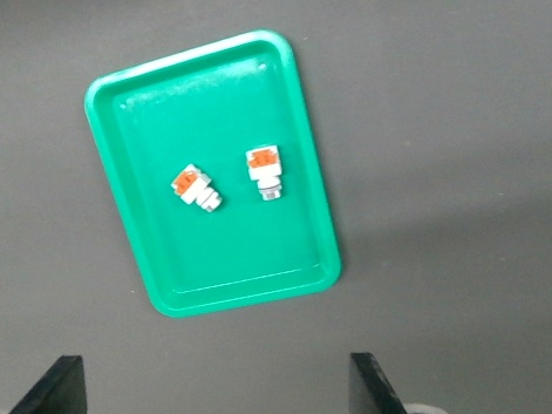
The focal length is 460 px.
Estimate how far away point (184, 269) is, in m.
0.638
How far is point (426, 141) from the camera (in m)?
0.552
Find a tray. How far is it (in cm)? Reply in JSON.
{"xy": [211, 102], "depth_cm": 57.1}
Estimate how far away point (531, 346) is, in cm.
60.7
